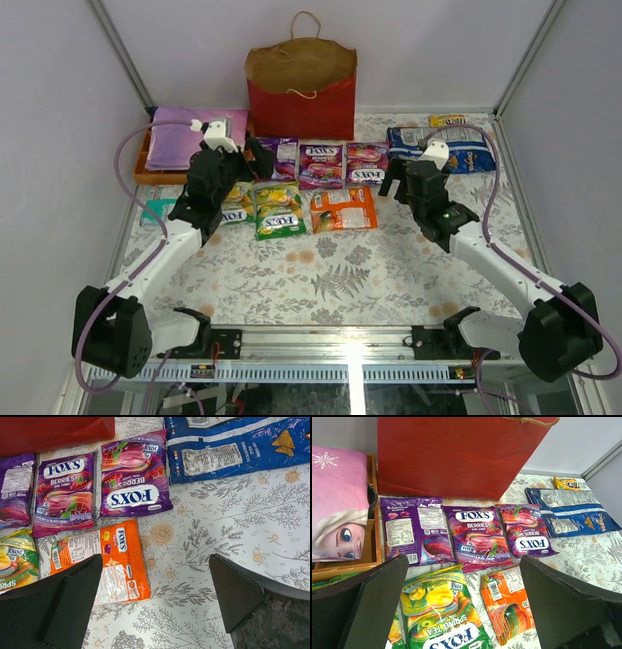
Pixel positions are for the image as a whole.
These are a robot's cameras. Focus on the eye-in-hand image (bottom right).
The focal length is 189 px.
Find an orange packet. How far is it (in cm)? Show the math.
Pixel: (507, 603)
Endpoints: (497, 571), (515, 636)
Size in pixels = √((515 - 497)² + (636 - 571)²) = 67 px
True size ≈ 12.7 cm
Depth = focal length × true size / size in pixels = 189 × 12.7 / 67 = 35.8 cm
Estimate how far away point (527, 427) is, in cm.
28.5
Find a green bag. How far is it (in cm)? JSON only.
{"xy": [440, 615], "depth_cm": 31.1}
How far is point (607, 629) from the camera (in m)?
0.060
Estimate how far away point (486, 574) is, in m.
0.412
